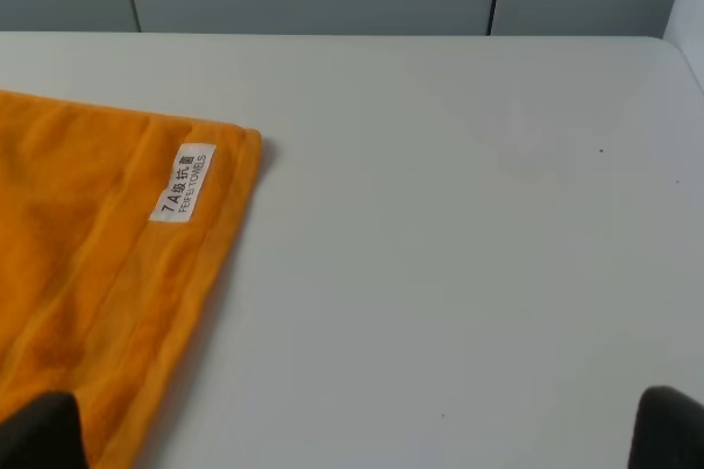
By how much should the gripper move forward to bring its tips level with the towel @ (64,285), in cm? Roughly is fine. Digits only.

30

